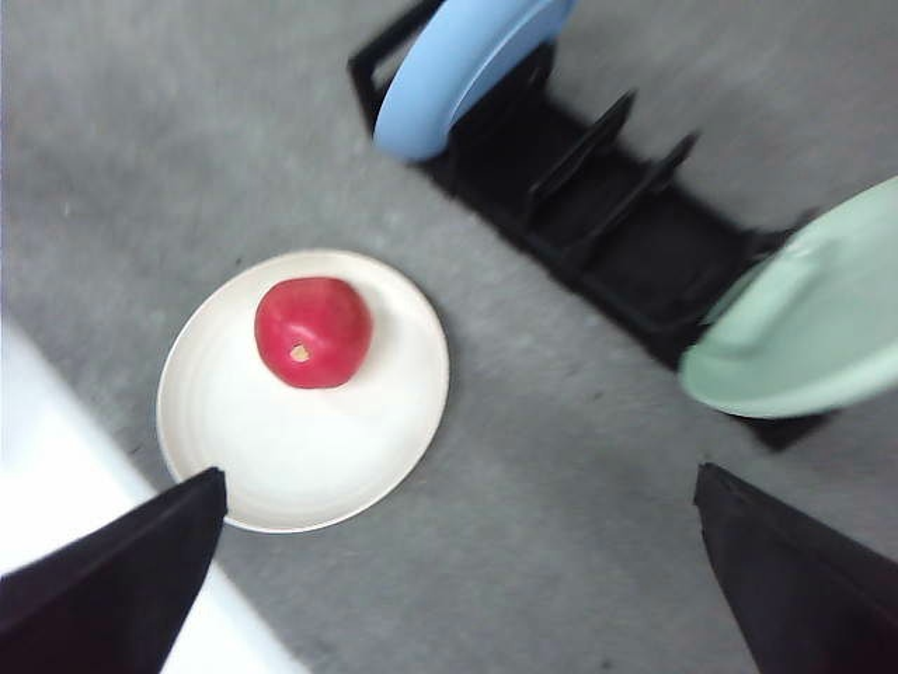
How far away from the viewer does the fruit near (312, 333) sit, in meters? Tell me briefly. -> The distance between the lens and the fruit near (312, 333) is 0.392 m.
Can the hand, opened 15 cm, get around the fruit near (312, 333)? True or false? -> true
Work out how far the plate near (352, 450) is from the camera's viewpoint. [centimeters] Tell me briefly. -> The plate near (352, 450) lies at roughly 44.0 cm from the camera.
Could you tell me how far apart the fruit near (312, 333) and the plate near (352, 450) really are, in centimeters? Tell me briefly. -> Going straight from the fruit near (312, 333) to the plate near (352, 450) covers 9.5 cm.
